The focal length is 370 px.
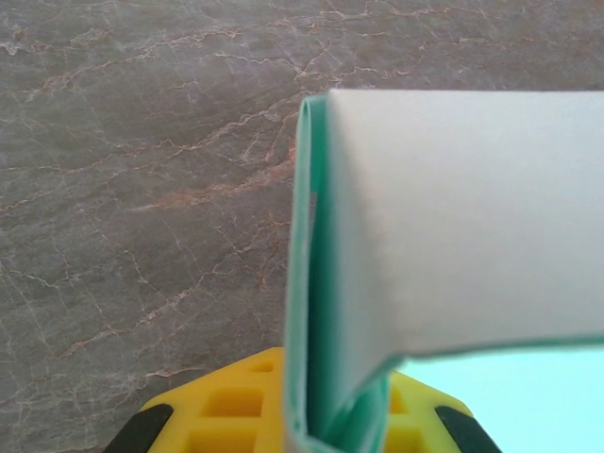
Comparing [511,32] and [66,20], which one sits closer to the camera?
[66,20]

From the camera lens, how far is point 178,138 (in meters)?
0.208

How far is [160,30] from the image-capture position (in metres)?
0.235

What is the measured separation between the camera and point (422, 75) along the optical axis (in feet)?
0.969

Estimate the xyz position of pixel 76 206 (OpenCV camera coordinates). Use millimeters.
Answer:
(-106, -10, 177)

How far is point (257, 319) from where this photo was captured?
0.181 m

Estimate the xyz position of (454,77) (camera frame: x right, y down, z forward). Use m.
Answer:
(0.131, -0.125, 0.307)

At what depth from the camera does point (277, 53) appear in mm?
257

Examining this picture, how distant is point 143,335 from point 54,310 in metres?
0.038

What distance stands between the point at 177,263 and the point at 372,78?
197mm

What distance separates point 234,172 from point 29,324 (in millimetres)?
119

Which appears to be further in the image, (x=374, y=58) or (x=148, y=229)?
(x=374, y=58)

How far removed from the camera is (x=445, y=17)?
13.39 inches

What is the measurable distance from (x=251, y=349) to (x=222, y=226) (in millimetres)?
64

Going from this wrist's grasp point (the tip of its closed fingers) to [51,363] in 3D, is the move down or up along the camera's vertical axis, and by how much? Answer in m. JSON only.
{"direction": "down", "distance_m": 0.021}

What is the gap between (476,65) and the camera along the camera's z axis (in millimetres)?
324

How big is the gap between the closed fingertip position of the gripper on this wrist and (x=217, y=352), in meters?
0.088

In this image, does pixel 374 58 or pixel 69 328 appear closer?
pixel 69 328

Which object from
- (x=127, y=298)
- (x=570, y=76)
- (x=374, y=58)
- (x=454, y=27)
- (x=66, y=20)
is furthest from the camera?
(x=570, y=76)

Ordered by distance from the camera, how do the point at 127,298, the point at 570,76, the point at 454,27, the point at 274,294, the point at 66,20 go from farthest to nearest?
the point at 570,76 > the point at 454,27 > the point at 66,20 > the point at 274,294 > the point at 127,298

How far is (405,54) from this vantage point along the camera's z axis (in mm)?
300

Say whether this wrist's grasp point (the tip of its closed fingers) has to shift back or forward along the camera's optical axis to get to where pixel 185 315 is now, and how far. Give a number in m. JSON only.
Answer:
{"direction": "forward", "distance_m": 0.078}

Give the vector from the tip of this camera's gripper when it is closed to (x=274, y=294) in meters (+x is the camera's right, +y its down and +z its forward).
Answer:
(-0.013, -0.001, 0.094)

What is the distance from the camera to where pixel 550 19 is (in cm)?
40.1

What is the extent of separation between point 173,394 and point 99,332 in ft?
0.367

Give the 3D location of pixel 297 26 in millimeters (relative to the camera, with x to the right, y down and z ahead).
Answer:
(0, -149, 274)

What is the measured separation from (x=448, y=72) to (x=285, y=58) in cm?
14.4
